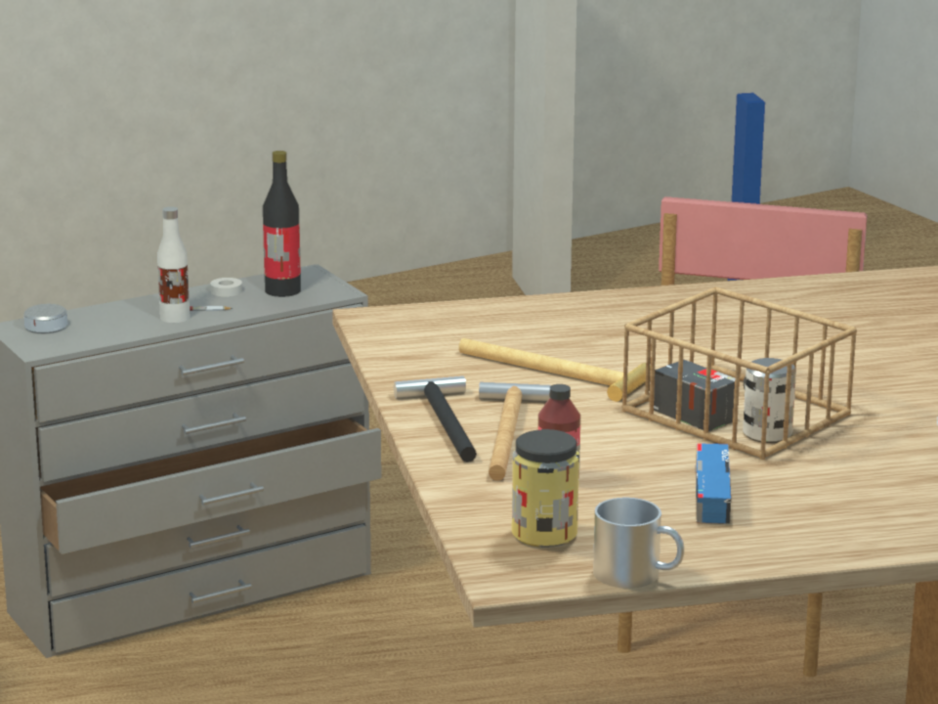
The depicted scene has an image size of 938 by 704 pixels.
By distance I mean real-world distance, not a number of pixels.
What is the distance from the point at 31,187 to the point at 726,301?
107.97 inches

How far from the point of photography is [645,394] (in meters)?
3.541

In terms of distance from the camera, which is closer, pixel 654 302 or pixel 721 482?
pixel 721 482

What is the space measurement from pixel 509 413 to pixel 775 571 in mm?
581

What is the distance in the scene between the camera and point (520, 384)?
3.538m

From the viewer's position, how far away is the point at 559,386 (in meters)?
3.238

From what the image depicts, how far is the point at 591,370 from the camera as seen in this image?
3.605 meters

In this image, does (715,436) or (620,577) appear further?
(715,436)

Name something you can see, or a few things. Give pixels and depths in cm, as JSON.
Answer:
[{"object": "jar", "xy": [545, 488], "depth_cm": 303.5}, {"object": "can", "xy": [774, 402], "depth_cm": 337.2}]

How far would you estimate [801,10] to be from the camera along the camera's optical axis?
731.1cm

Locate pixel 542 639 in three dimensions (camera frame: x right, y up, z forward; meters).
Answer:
(0.153, -0.595, 4.731)

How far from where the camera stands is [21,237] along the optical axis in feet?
20.273

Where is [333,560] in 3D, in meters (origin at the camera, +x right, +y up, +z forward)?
(-0.291, -0.449, 4.927)

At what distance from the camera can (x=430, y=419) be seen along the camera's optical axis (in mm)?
3475

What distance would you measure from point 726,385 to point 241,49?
3200 mm

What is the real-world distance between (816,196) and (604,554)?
15.620ft

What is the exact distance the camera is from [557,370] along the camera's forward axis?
3.633 metres

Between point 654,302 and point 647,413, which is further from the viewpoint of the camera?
point 654,302
